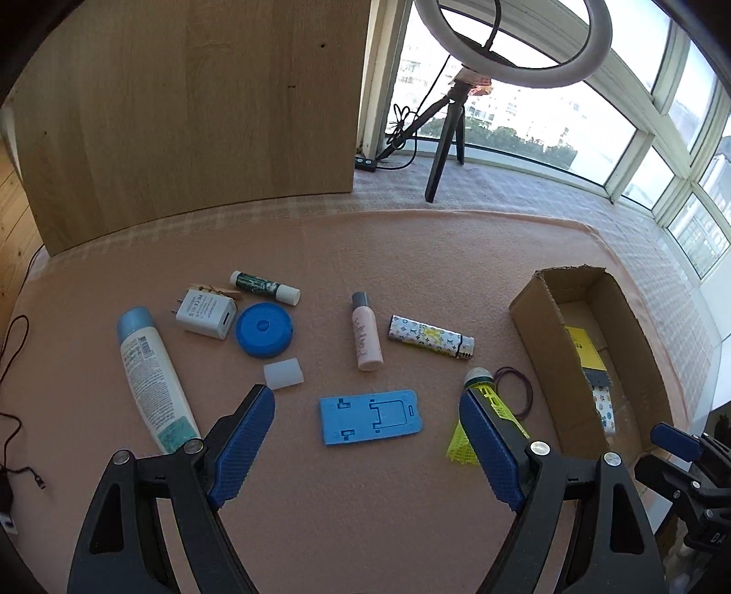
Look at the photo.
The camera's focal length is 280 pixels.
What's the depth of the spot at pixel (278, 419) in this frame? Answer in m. About 0.20 m from the camera.
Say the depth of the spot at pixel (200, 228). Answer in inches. Roughly 12 in from the viewpoint.
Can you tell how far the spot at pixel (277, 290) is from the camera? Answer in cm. About 25 cm.
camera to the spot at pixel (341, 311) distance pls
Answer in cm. Its depth is about 26 cm.
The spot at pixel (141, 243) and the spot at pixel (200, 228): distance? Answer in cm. About 9 cm apart.
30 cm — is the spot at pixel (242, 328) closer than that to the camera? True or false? true
